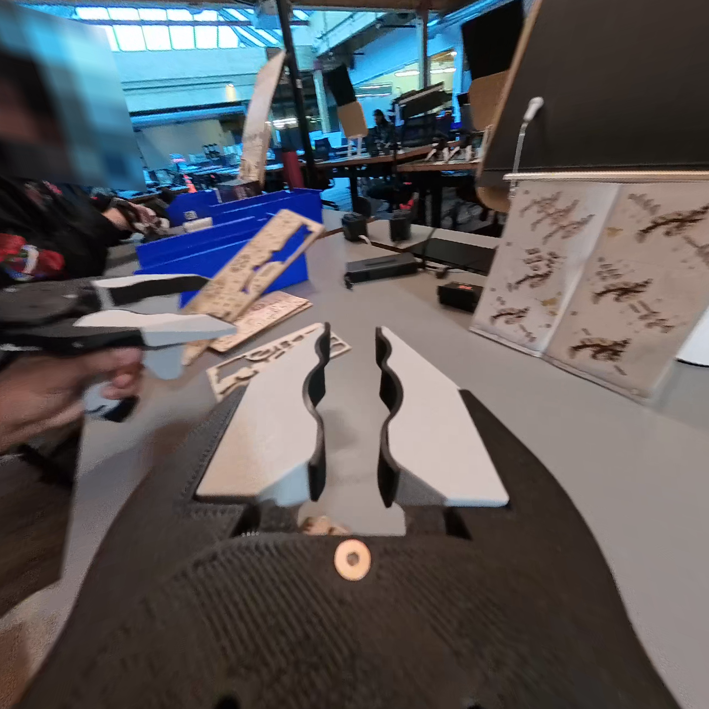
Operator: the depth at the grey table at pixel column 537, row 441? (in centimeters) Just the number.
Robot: 23.9
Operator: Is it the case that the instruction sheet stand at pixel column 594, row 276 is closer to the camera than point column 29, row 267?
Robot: Yep
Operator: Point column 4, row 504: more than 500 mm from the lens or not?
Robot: Yep
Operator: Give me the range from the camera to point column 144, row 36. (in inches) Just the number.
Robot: 184.1
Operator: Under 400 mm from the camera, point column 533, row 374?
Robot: Yep
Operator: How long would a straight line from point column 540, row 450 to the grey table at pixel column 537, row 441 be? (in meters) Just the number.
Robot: 0.009
